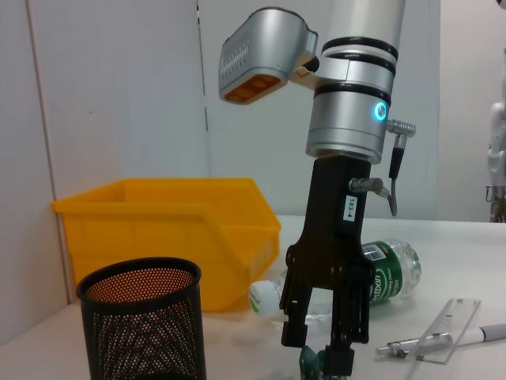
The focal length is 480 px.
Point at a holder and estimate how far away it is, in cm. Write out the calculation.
Position in the image: (143, 324)
Opposite edges: (83, 323), (201, 317)
Size in pixels = sqrt((201 - 83)^2 + (323 - 317)^2) = 118 px
Actual size ≈ 7.7 cm
Depth = focal length * actual size / size in pixels = 480 * 7.7 / 118 = 31.3 cm
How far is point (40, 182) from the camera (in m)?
0.507
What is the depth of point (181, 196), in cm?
61.4
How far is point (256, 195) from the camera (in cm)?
58.2
